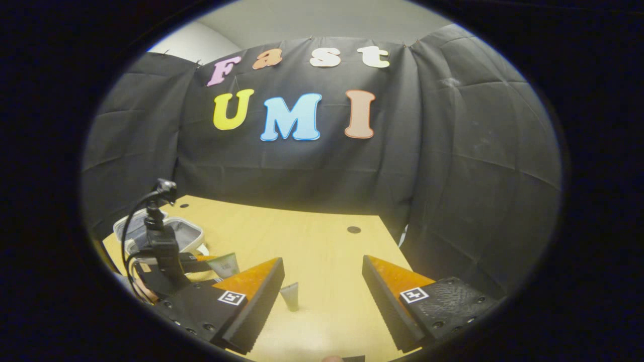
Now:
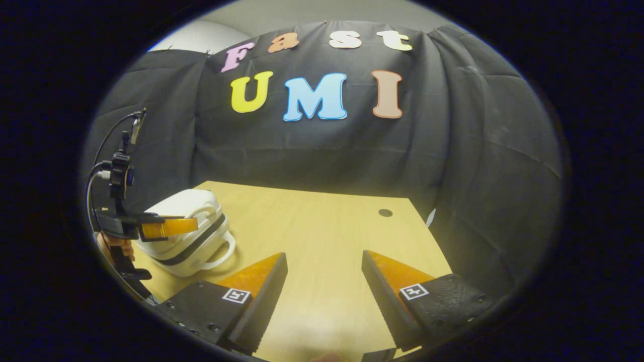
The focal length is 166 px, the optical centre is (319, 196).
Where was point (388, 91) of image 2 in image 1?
[361, 111]
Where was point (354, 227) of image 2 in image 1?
[322, 243]
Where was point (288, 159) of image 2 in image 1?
[263, 177]
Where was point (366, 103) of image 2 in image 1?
[339, 123]
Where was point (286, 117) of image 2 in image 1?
[262, 137]
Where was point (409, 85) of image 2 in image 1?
[383, 103]
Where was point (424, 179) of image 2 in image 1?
[395, 196]
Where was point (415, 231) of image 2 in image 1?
[384, 246]
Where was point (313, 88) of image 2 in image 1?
[289, 108]
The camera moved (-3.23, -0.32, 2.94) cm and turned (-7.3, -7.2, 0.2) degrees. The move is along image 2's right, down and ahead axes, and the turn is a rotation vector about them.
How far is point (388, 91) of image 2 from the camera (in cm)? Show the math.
Match in image 1: (361, 111)
Lens distortion: too large to triangulate
Depth: about 56.8 cm
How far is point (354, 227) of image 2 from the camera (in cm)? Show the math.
Match in image 1: (322, 243)
Lens distortion: too large to triangulate
Depth: about 50.6 cm
